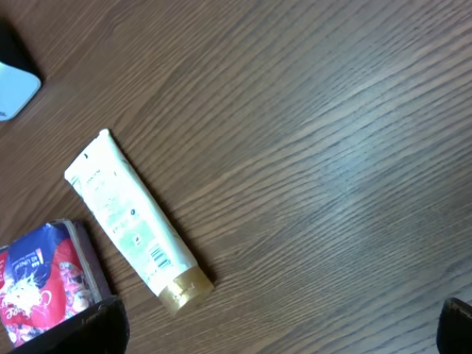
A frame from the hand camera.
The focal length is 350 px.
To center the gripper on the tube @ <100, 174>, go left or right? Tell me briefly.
Relative to my fingers, the tube @ <100, 174> is on my left.

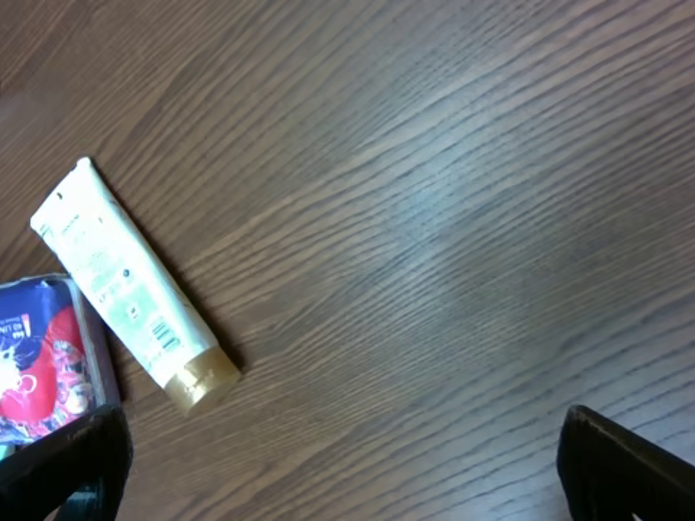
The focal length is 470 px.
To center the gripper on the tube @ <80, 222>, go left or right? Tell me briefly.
Relative to my fingers, the tube @ <80, 222> is on my left.

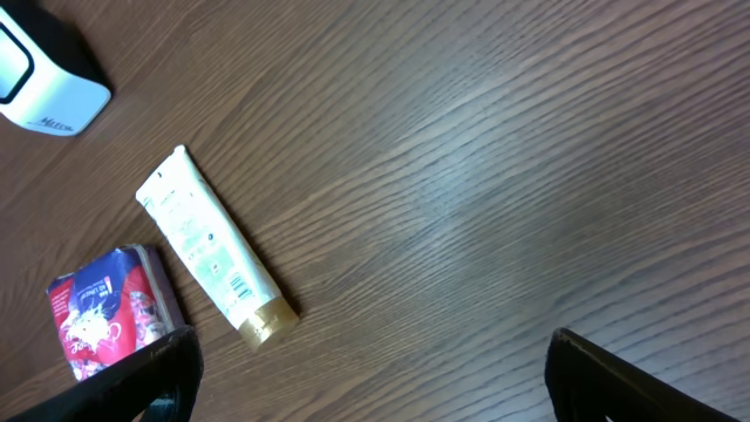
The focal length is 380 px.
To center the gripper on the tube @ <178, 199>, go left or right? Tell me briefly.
Relative to my fingers, the tube @ <178, 199> is on my left.

